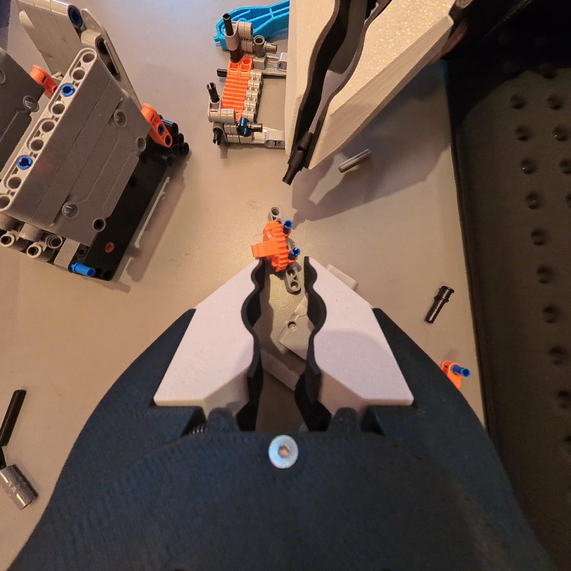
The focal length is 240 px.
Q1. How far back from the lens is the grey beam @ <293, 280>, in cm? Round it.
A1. I'd say 15 centimetres.

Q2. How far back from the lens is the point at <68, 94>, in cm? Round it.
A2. I'd say 9 centimetres.

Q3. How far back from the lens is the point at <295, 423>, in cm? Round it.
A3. I'd say 14 centimetres.

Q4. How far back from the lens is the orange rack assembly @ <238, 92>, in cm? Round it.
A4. I'd say 17 centimetres.

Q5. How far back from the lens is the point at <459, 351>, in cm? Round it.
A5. I'd say 15 centimetres.

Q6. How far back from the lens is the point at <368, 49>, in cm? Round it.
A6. I'd say 9 centimetres.

